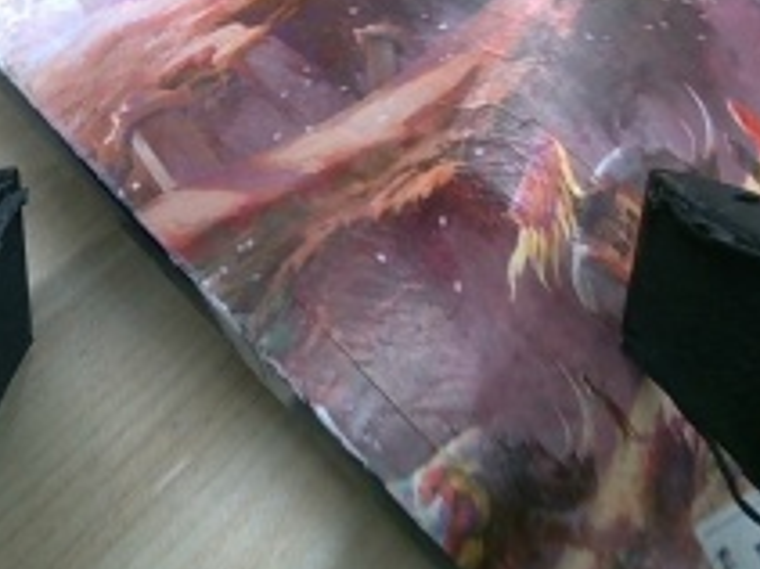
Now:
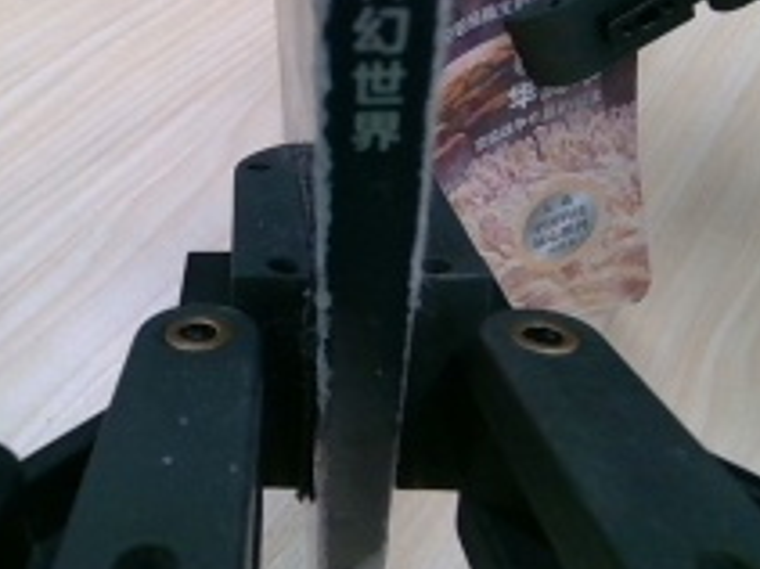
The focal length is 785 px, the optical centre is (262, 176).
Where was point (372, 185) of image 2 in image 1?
moved
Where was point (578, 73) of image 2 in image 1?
moved
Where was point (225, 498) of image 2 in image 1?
on the gripper
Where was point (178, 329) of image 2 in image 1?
on the gripper
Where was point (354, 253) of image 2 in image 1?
on the gripper
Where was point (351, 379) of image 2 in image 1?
on the gripper
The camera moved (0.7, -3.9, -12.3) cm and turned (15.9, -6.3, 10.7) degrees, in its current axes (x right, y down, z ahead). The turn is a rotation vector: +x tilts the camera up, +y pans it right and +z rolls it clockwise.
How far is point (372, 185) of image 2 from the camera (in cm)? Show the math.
In image 1: it moved, so can't triangulate
Depth by eye ≈ 5.3 cm
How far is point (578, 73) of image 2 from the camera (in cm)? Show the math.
In image 1: it moved, so can't triangulate
Depth by eye ≈ 19.2 cm
